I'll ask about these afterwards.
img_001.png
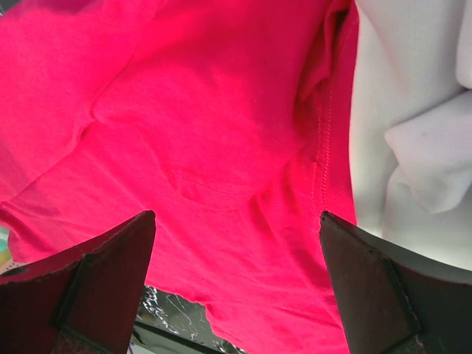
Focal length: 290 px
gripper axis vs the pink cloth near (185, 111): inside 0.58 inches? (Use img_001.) no
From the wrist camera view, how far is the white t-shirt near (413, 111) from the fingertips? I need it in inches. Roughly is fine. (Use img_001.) The white t-shirt near (413, 111) lies roughly 4 inches from the fingertips.
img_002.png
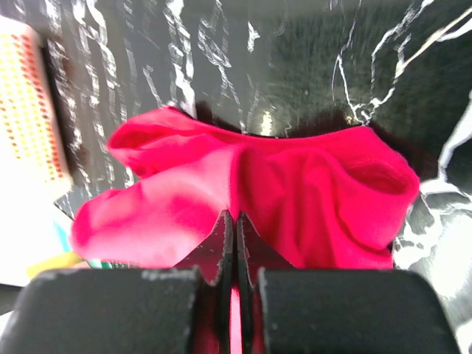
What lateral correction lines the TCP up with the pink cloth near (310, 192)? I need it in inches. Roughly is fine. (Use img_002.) With respect to the gripper tips, the lateral displacement of the pink cloth near (310, 192) is 2 inches to the right.
